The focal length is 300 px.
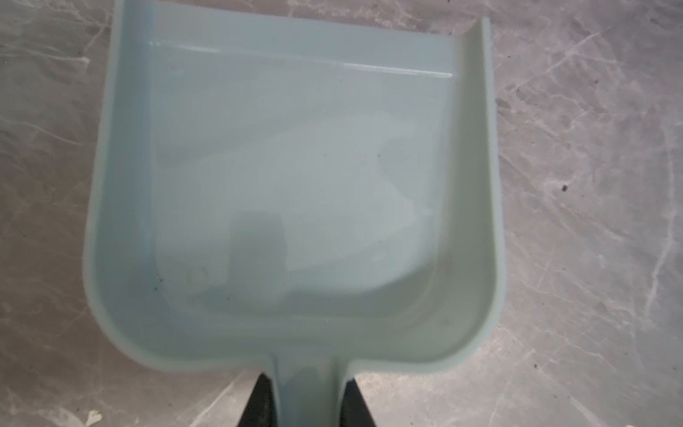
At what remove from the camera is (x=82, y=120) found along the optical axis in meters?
0.13

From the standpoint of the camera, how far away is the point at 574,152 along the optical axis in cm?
15.9

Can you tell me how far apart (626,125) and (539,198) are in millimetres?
54

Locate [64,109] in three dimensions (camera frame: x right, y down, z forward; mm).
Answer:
(-128, -45, 126)

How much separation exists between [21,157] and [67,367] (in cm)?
9.2

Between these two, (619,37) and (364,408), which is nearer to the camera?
(364,408)

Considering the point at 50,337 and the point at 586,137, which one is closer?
the point at 50,337

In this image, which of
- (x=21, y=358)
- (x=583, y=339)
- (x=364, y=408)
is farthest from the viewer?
(x=583, y=339)

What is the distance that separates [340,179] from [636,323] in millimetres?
155

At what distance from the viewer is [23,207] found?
4.82 inches

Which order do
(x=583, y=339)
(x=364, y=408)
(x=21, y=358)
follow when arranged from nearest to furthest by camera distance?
(x=364, y=408), (x=21, y=358), (x=583, y=339)

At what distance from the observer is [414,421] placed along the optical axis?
0.477 feet

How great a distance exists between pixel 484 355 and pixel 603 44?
0.15 m

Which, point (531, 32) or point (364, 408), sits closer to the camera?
point (364, 408)

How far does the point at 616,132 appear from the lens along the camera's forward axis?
162 millimetres

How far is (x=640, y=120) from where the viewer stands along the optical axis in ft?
0.54

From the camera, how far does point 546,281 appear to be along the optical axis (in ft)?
0.51

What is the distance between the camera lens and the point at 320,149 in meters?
0.13

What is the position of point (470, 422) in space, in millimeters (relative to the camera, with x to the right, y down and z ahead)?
(59, 91, 149)

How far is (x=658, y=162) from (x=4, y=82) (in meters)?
0.31

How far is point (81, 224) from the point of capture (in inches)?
4.96

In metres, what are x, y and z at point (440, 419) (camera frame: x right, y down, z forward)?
(0.045, 0.090, 0.147)

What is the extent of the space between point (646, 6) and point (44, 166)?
0.961 feet
